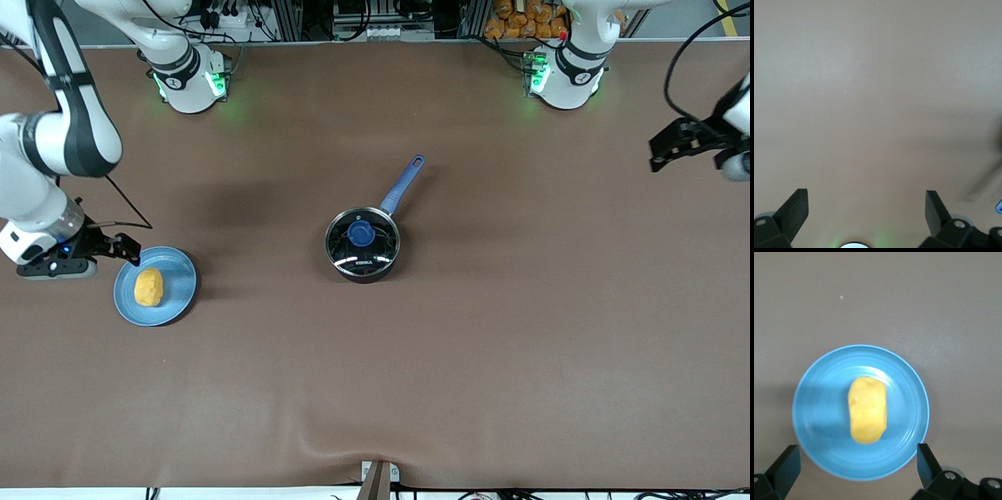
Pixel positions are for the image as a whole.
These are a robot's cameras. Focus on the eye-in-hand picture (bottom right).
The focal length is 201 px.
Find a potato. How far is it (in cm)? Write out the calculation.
Position in the image: (868, 416)
Edge pixels: (867, 377), (867, 443)
Size in the image = 443 - 377 = 66 px
Physical size ~ 8.9 cm
Distance from the camera = focal length * physical size / size in the image = 201 * 8.9 / 66 = 27.1 cm
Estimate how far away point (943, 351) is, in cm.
30.9
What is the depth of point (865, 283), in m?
0.310
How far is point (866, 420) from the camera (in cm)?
25.0
